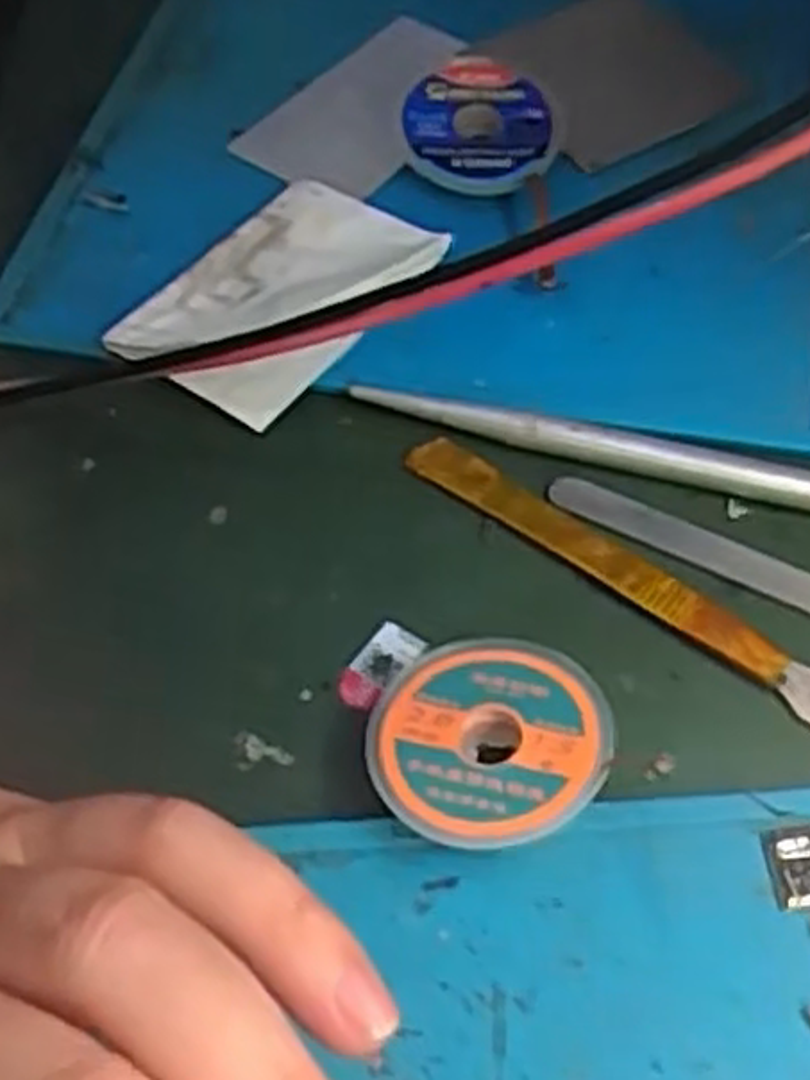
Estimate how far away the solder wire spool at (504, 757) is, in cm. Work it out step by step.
Endpoints: (364, 743), (614, 743)
Physical size: about 4.8 cm
Size in the image = 614 - 364 = 250 px
Focal length: about 1210 px
Depth = focal length * physical size / size in the image = 1210 * 4.8 / 250 = 23.2 cm
